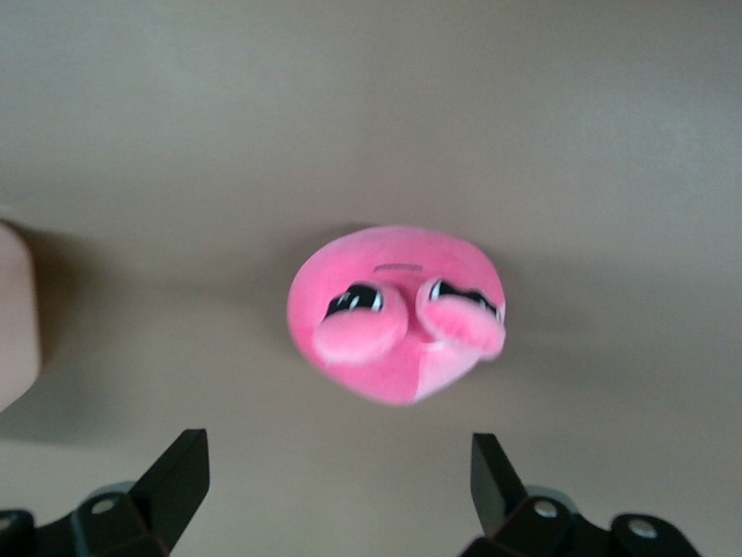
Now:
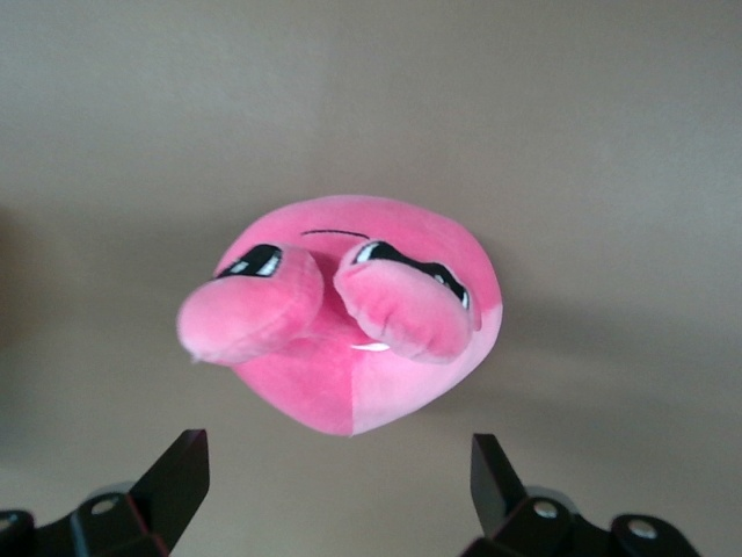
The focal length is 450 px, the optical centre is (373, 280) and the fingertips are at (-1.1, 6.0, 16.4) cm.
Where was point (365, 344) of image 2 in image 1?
[428, 342]
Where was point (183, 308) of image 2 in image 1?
[320, 331]
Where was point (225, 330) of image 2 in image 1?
[359, 346]
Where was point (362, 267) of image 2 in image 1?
[438, 302]
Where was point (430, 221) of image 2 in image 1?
[456, 248]
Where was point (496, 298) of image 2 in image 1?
[502, 297]
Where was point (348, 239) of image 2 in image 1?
[410, 273]
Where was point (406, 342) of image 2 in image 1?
[469, 347]
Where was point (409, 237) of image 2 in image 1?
[447, 265]
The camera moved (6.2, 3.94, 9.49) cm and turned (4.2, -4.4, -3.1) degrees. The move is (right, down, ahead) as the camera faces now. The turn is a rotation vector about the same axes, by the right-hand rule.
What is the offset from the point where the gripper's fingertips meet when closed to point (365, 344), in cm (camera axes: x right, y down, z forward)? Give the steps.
In image 1: (428, 342)
Lens distortion: small
With the camera's turn undone = (428, 342) rotated by (-4.2, 4.4, 3.1) degrees = (460, 381)
Disparity in x = 460 - 365 = 95 px
Pixels from centre = 460 - 373 = 87 px
Depth = (focal length · move right - pixels from centre · move ahead) / disparity = (450 · 6.2 - 87 · 9.49) / 95 = (2790 - 825.63) / 95 = 1964.37 / 95 = 20.7 cm
Right of the camera = (x - centre x) · depth / focal length = (365 - 373) · 20.7 / 450 = -0.4 cm
Down from the camera = (y - centre y) · depth / focal length = (344 - 280) · 20.7 / 450 = 2.9 cm
From the fingertips = (right, down, depth) - fingertips = (-0.4, 2.9, 20.7) - (-1.1, 6.0, 16.4) = (0.7, -3.1, 4.3) cm
Between the fingers? no
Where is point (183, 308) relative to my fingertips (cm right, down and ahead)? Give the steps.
In image 1: (320, 331)
Lens distortion: small
With the camera's turn undone = (320, 331) rotated by (-4.2, 4.4, 3.1) degrees = (351, 362)
Disparity in x = 351 - 183 = 168 px
Pixels from centre = 351 - 373 = -22 px
Depth = (focal length · move right - pixels from centre · move ahead) / disparity = (450 · 6.2 - (-22) · 9.49) / 168 = (2790 - (-208.78)) / 168 = 2998.78 / 168 = 17.8 cm
Right of the camera = (x - centre x) · depth / focal length = (183 - 373) · 17.8 / 450 = -7.5 cm
Down from the camera = (y - centre y) · depth / focal length = (308 - 280) · 17.8 / 450 = 1.1 cm
From the fingertips = (right, down, depth) - fingertips = (-7.5, 1.1, 17.8) - (-1.1, 6.0, 16.4) = (-6.4, -4.9, 1.4) cm
Between the fingers? no
